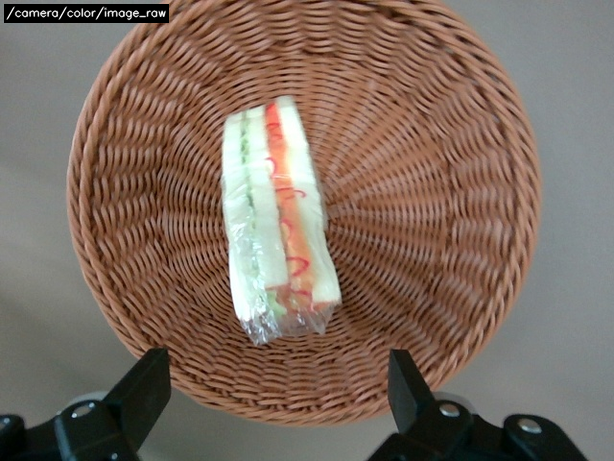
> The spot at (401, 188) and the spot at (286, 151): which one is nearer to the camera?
The spot at (286, 151).
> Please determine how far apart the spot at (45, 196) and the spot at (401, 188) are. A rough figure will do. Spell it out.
Twenty-eight centimetres.
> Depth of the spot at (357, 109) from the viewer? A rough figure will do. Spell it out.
Twenty-six centimetres.
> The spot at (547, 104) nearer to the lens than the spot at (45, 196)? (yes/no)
Yes.
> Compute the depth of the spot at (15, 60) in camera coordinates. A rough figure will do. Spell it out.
Twenty-seven centimetres.
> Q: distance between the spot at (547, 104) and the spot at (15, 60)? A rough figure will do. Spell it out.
Thirty-eight centimetres.
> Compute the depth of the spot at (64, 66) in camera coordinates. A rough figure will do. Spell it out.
Twenty-seven centimetres.
